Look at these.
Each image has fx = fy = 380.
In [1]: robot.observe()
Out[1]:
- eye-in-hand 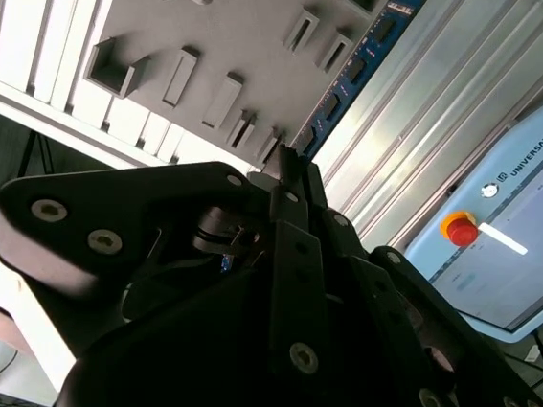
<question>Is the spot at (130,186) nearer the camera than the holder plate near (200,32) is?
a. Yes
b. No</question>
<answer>a</answer>
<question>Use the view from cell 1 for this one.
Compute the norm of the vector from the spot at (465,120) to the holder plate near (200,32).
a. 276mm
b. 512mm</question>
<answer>a</answer>
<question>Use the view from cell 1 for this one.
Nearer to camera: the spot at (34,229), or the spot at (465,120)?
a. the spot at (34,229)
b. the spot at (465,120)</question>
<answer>a</answer>
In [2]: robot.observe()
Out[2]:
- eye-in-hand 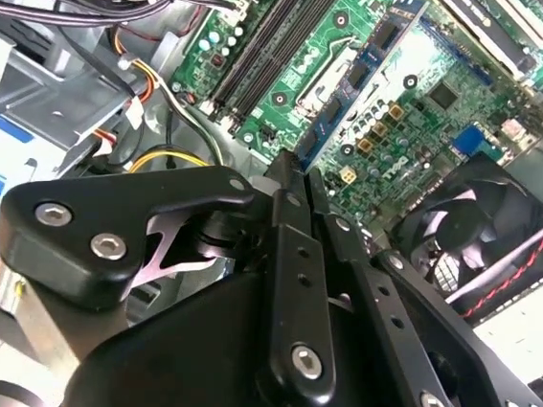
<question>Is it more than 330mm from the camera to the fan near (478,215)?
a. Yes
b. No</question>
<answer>b</answer>
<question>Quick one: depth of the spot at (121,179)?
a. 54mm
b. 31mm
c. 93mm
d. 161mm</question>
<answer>c</answer>
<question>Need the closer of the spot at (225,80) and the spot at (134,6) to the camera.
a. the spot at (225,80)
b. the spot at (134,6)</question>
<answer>b</answer>
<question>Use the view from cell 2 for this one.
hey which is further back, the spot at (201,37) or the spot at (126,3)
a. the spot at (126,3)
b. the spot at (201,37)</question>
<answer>b</answer>
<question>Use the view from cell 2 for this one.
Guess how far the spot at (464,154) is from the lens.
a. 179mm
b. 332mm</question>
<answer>b</answer>
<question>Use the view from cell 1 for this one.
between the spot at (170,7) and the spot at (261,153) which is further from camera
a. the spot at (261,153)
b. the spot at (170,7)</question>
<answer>a</answer>
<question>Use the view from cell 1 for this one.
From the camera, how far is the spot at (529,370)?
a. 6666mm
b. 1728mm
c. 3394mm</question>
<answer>b</answer>
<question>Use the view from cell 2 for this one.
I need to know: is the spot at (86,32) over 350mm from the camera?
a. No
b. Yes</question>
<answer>a</answer>
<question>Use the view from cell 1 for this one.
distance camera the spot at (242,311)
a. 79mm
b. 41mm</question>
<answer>a</answer>
